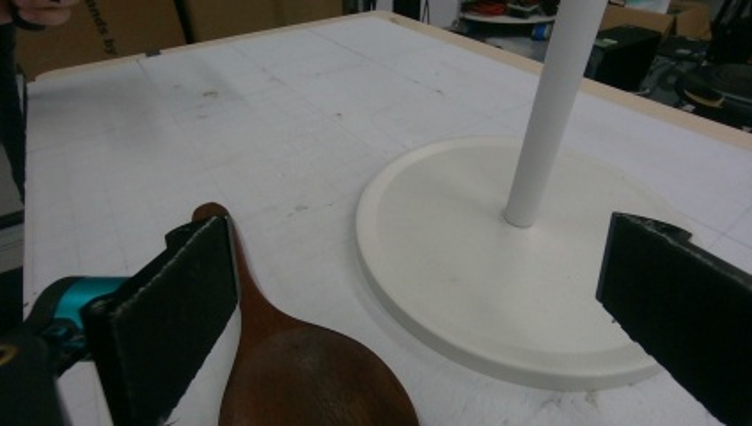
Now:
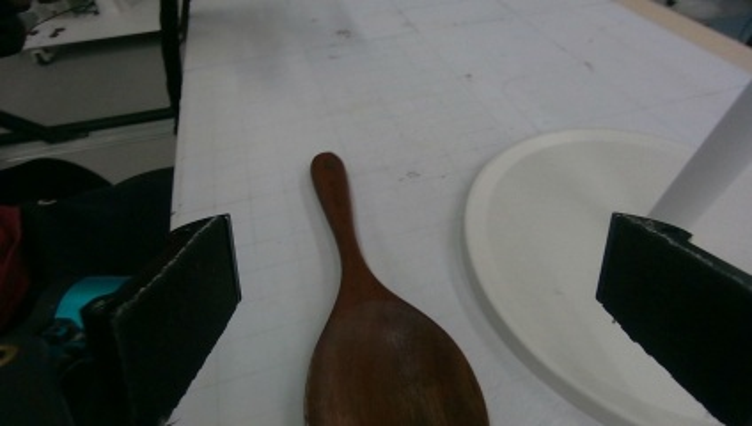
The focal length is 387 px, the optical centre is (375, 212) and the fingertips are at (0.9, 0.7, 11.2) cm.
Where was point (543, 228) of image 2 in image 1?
[430, 229]
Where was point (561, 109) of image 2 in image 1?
[424, 129]
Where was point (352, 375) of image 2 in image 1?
[269, 414]
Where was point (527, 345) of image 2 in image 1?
[438, 333]
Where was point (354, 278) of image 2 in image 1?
[256, 316]
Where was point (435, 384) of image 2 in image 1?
[358, 396]
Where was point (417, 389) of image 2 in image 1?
[342, 408]
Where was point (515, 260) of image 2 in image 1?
[411, 262]
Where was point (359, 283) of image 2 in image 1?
[261, 319]
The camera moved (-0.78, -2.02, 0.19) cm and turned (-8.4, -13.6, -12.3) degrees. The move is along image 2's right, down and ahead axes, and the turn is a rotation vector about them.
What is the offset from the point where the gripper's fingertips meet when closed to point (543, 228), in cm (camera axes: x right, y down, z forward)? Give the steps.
Same point in image 1: (430, 229)
Lens distortion: small
Without the rotation = (430, 229) rotated by (8.4, 13.6, 12.3) degrees = (530, 194)
Parallax in y = 194 - 228 = -34 px
Pixels from centre = 194 - 212 = -18 px
Depth = (focal length · move down - pixels from centre · move ahead) / parallax = (387 · (-2.02) - (-18) · 0.19) / (-34) = (-781.74 - (-3.42)) / (-34) = -778.32 / (-34) = 22.9 cm
Right of the camera = (x - centre x) · depth / focal length = (543 - 375) · 22.9 / 387 = 9.9 cm
Down from the camera = (y - centre y) · depth / focal length = (228 - 212) · 22.9 / 387 = 0.9 cm
From the fingertips = (right, down, depth) - fingertips = (9.9, 0.9, 22.9) - (0.9, 0.7, 11.2) = (9.0, 0.2, 11.7) cm
Between the fingers? no
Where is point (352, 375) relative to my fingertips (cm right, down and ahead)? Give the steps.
Same point in image 1: (269, 414)
Lens distortion: small
Without the rotation = (269, 414) rotated by (8.4, 13.6, 12.3) degrees = (336, 325)
Parallax in y = 325 - 375 = -50 px
Pixels from centre = 325 - 212 = 113 px
Depth = (focal length · move down - pixels from centre · move ahead) / parallax = (387 · (-2.02) - 113 · 0.19) / (-50) = (-781.74 - 21.47) / (-50) = -803.21 / (-50) = 16.1 cm
Right of the camera = (x - centre x) · depth / focal length = (352 - 375) · 16.1 / 387 = -1.0 cm
Down from the camera = (y - centre y) · depth / focal length = (375 - 212) · 16.1 / 387 = 6.8 cm
From the fingertips = (right, down, depth) - fingertips = (-1.0, 6.8, 16.1) - (0.9, 0.7, 11.2) = (-1.9, 6.1, 4.9) cm
Between the fingers? no
